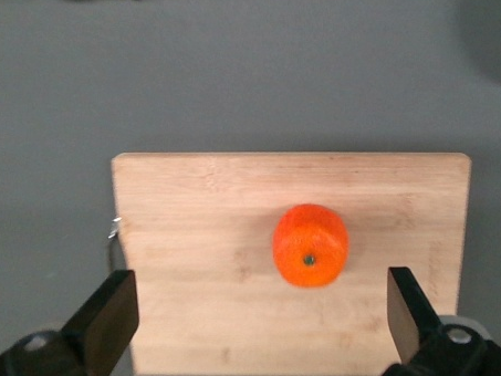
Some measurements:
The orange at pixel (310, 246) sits 35.5 cm from the camera.
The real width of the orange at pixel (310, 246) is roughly 6.5 cm.
